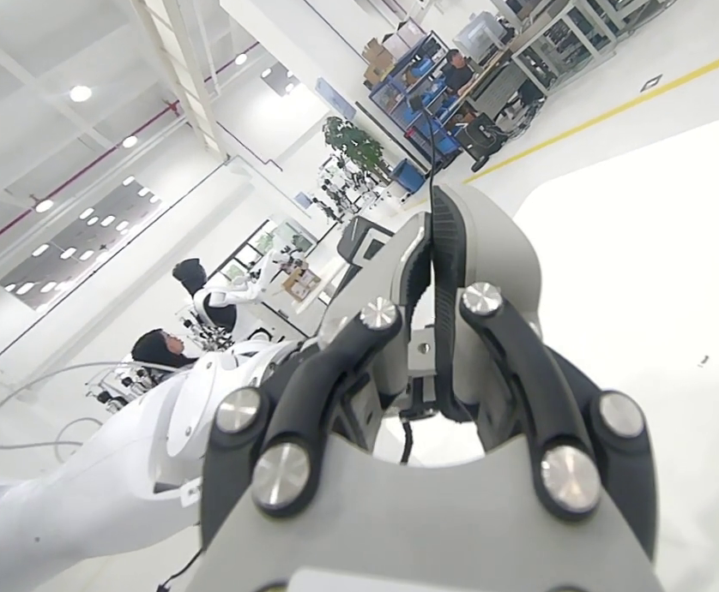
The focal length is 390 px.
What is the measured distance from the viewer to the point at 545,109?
338.9 centimetres

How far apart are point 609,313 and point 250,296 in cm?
275.0

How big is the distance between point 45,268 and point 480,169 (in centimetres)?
629.2

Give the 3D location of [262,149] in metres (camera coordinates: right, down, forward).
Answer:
(-1.546, -2.427, 6.229)

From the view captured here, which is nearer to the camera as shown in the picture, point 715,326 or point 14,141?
point 715,326

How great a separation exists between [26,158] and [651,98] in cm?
718.8

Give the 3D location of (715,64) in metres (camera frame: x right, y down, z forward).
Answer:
(1.918, -1.219, 1.526)

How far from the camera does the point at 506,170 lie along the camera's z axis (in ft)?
10.655

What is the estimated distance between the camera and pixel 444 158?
469.3cm

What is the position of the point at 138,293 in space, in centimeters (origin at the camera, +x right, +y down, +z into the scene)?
(-315.0, -17.4, 649.3)

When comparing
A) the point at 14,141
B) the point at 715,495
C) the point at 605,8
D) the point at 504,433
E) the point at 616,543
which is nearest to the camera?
the point at 616,543

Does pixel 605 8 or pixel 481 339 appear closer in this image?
pixel 481 339

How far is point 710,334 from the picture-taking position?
0.303 meters

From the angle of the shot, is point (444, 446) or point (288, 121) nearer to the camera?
point (444, 446)

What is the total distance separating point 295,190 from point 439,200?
6.512 meters

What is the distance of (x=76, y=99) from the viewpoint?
533.3 centimetres

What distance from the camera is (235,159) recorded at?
647.0 cm

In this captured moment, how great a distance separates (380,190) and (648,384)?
5.623 meters

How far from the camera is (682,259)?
1.193 feet

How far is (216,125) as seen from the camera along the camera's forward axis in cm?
620.3

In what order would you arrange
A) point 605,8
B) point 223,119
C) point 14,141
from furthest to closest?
point 223,119 > point 14,141 > point 605,8

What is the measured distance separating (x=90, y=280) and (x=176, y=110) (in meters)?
2.869

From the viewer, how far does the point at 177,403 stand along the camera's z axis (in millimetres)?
367
